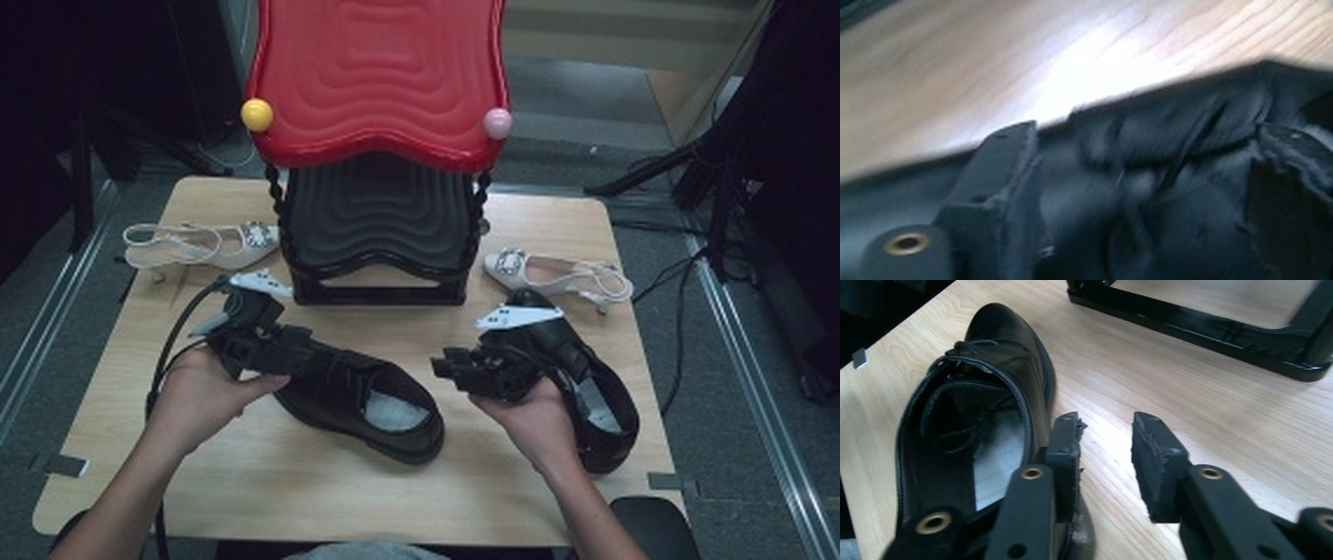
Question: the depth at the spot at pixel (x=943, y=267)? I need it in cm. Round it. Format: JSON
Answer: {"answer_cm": 7}

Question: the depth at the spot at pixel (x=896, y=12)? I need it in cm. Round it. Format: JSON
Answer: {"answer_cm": 25}

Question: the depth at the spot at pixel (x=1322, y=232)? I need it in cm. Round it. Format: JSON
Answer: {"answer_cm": 8}

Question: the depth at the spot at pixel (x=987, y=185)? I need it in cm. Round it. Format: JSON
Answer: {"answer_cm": 8}

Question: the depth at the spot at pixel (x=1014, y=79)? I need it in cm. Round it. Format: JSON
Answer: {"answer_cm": 25}

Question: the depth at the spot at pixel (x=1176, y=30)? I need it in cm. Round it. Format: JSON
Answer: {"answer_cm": 29}

